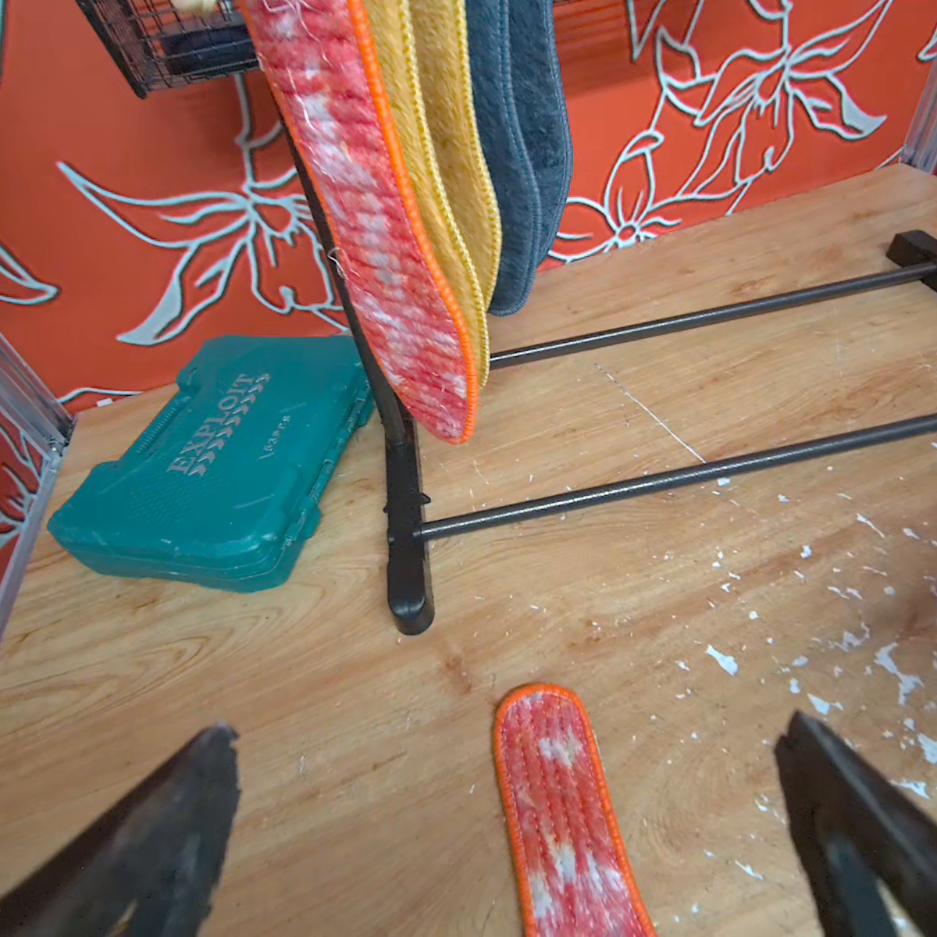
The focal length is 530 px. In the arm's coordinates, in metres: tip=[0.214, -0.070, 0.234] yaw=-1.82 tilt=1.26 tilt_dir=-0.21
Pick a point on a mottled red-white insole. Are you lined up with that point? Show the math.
Mottled red-white insole: at (581, 899)
Spot straight below the gripper: (548, 916)
Offset right in the image ≈ 0.016 m
Offset up in the image ≈ 0.005 m
Image right, in the arm's axes = (cos(yaw), sin(yaw)) = (cos(-1.82), sin(-1.82)) = (-0.247, -0.969)
Image up, in the arm's axes = (-sin(yaw), cos(yaw)) = (0.969, -0.247)
Move = offset right * image right + offset up * image up = 0.016 * (-0.247, -0.969) + 0.005 * (0.969, -0.247) = (0.001, -0.017) m
New position = tip + move = (0.214, -0.070) + (0.001, -0.017) = (0.215, -0.087) m
Length of the move = sqrt(0.001^2 + (-0.017)^2) = 0.017 m
Lined up (within 0.02 m)? 0.017 < 0.02, so yes
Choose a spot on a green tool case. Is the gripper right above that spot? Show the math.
Green tool case: at (201, 509)
Spot straight below the gripper: (548, 916)
Offset right in the image ≈ -0.232 m
Offset up in the image ≈ 0.214 m
Image right, in the arm's axes = (cos(yaw), sin(yaw)) = (cos(-1.82), sin(-1.82)) = (-0.247, -0.969)
Image up, in the arm's axes = (-sin(yaw), cos(yaw)) = (0.969, -0.247)
Move = offset right * image right + offset up * image up = -0.232 * (-0.247, -0.969) + 0.214 * (0.969, -0.247) = (0.265, 0.172) m
New position = tip + move = (0.214, -0.070) + (0.265, 0.172) = (0.479, 0.102) m
Length of the move = sqrt(0.265^2 + 0.172^2) = 0.316 m
Lined up (within 0.02 m)? 0.316 >= 0.02, so no
